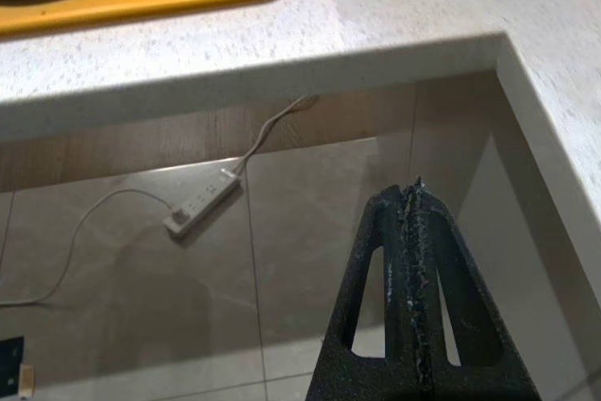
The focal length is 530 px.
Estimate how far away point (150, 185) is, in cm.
131.7
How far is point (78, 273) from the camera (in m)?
1.197
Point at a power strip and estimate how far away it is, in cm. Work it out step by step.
Pixel: (188, 212)
Edge pixels: (169, 231), (232, 173)
Size in pixels = sqrt((232 - 169)^2 + (231 - 173)^2) = 86 px
True size: about 20.7 cm
Distance from the camera = focal length * true size / size in pixels = 530 * 20.7 / 86 = 127.6 cm
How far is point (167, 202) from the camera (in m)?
1.289
